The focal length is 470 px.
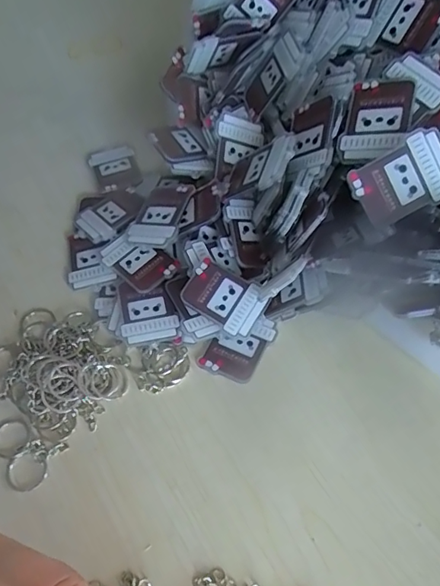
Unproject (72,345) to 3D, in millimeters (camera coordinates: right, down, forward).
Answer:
(-99, 36, 309)

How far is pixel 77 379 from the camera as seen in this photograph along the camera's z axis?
294 mm

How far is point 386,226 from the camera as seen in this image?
0.287 meters

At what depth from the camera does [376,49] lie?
0.336 m

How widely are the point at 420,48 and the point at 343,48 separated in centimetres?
5.0

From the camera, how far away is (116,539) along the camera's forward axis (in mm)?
249

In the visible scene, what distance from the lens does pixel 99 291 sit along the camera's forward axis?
33.6 cm

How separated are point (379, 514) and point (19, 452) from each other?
21.6cm

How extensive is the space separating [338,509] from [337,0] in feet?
1.052

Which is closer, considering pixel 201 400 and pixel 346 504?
pixel 346 504

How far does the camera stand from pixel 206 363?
30.9cm

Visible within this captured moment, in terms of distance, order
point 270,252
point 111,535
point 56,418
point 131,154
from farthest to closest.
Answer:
point 131,154, point 270,252, point 56,418, point 111,535

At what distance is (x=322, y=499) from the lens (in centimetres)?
26.4

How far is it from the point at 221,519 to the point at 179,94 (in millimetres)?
293

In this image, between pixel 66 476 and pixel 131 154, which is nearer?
pixel 66 476

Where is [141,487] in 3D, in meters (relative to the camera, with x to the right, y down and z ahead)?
(-0.047, 0.116, 0.267)

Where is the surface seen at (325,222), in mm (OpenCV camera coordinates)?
(70, -46, 329)

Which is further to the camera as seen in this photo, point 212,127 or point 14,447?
point 212,127

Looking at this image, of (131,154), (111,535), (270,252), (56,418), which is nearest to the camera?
(111,535)

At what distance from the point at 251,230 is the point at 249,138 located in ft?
0.237

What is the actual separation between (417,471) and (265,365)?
109 mm

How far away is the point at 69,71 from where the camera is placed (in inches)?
51.89

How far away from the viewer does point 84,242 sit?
1.167 ft
